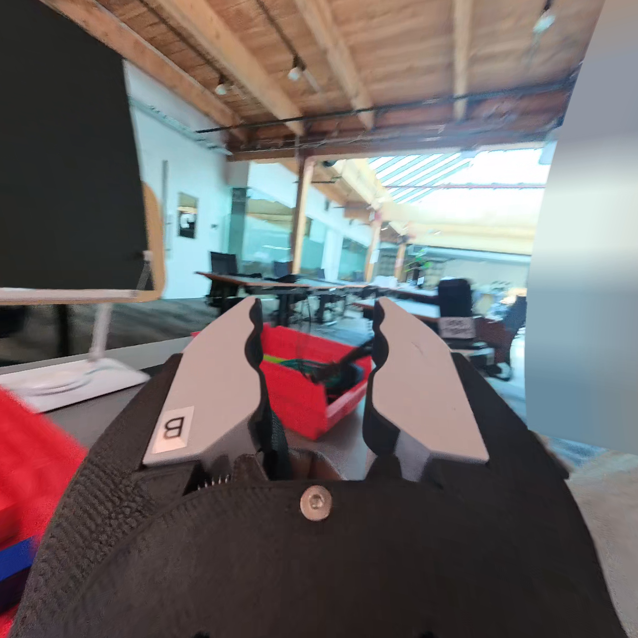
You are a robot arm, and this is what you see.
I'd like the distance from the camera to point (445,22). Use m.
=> Approximately 2.58 meters.
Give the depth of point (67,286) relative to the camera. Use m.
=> Approximately 0.40 meters.
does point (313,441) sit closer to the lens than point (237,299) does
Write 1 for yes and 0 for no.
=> 1
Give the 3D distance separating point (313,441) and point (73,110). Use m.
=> Approximately 0.64 meters.
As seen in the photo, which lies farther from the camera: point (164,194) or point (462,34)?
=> Point (164,194).
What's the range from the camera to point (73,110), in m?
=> Approximately 0.43 meters.
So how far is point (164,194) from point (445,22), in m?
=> Approximately 4.48 meters.
